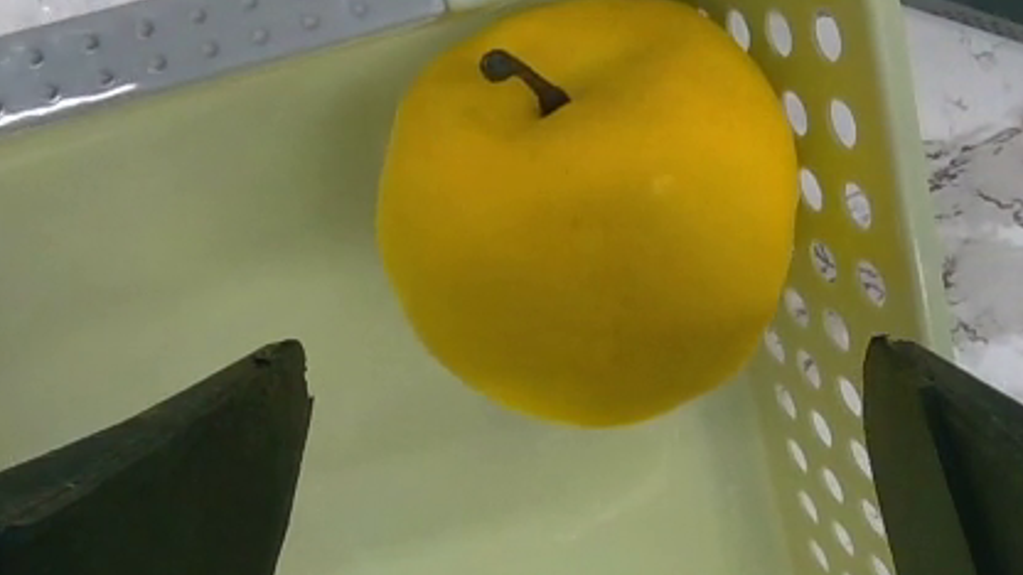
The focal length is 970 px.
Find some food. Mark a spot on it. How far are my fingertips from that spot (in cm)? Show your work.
Where the fingertips would meet: pixel (589, 367), depth ≈ 14.9 cm
Food: pixel (588, 185), depth ≈ 14.6 cm
Ahead = object depth - fingertip depth = 14.6 - 14.9 = -0.3 cm
Right of the fingertips ≈ 0.0 cm
Down from the fingertips ≈ -2.8 cm
Distance = sqrt(ahead^2 + right^2 + down^2) = sqrt((-0.3)^2 + 0.0^2 + (-2.8)^2) = 2.8 cm
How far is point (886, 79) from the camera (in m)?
0.148
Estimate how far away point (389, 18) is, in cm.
12.4
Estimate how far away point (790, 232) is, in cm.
16.4
